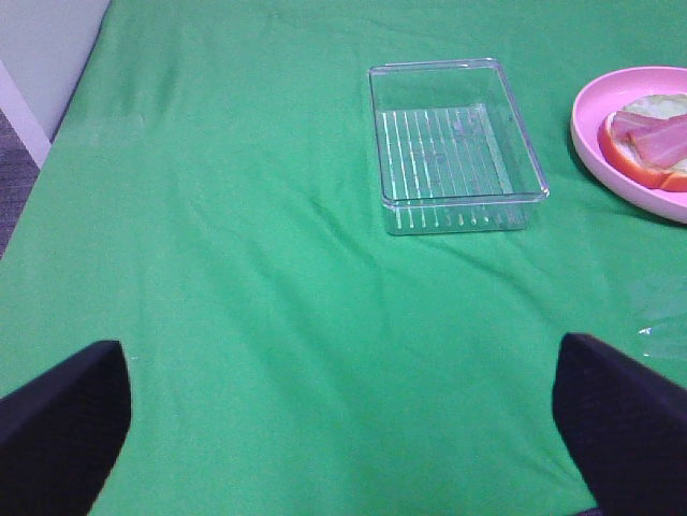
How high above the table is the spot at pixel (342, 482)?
It's 0.0 centimeters up.
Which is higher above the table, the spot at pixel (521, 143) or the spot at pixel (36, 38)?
The spot at pixel (36, 38) is higher.
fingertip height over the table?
I'd estimate 24.0 centimeters.
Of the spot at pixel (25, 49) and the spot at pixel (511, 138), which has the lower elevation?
It's the spot at pixel (511, 138).
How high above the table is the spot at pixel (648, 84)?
It's 1.7 centimeters up.
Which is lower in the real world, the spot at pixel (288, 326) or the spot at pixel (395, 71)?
The spot at pixel (288, 326) is lower.
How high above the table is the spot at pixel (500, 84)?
It's 3.9 centimeters up.
